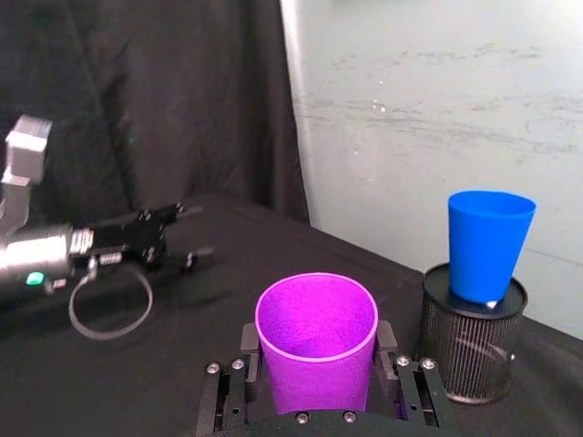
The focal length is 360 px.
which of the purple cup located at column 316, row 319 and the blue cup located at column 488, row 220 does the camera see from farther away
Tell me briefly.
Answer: The blue cup is further.
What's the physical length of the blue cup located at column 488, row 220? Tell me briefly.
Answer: It measures roughly 94 millimetres.
